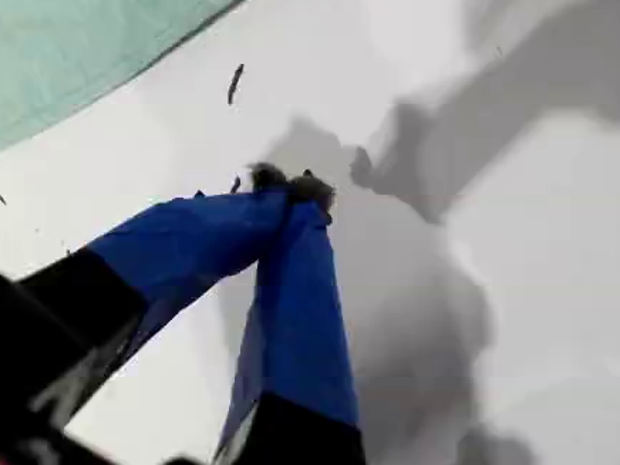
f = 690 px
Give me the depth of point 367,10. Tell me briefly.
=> Looking through the camera, point 367,10 is about 0.166 meters away.
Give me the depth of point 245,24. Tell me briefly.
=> Looking through the camera, point 245,24 is about 0.179 meters away.
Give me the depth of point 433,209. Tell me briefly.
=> Looking through the camera, point 433,209 is about 0.169 meters away.
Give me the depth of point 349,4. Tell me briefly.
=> Looking through the camera, point 349,4 is about 0.168 meters away.
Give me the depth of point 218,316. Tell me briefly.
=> Looking through the camera, point 218,316 is about 0.198 meters away.
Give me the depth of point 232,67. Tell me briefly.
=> Looking through the camera, point 232,67 is about 0.182 meters away.
